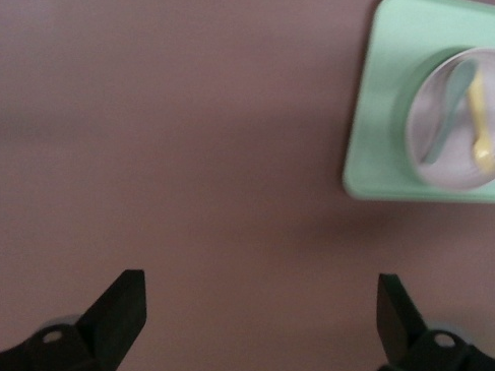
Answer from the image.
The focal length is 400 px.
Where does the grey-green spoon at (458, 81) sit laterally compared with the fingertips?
Right 22.9 centimeters
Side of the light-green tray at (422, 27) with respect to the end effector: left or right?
Right
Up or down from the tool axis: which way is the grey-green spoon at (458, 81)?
Up
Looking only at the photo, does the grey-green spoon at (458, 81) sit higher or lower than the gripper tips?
Higher
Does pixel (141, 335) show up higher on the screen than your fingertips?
No
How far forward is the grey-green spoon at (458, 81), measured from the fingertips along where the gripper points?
34.8 centimeters
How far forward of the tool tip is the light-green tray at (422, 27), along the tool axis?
33.6 centimeters
